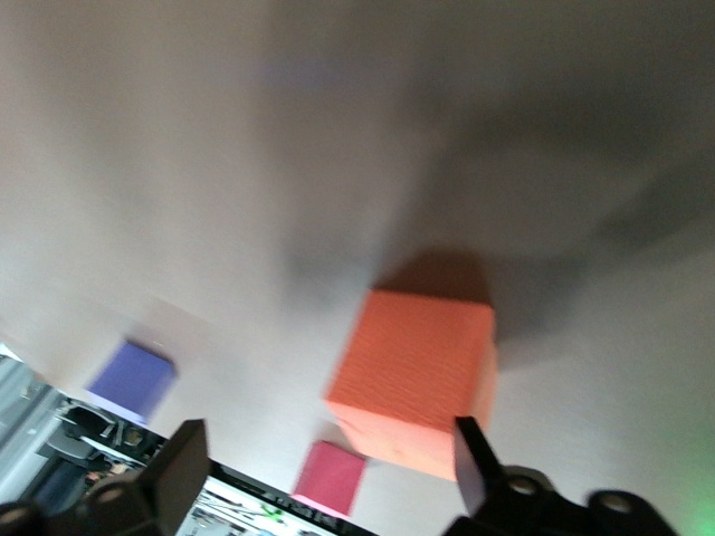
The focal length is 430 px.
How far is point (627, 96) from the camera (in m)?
0.11
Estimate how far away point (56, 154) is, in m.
0.23
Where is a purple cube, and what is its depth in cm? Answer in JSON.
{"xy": [132, 379], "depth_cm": 44.2}
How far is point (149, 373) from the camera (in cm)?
45.0
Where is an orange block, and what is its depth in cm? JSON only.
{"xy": [419, 374], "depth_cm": 17.1}
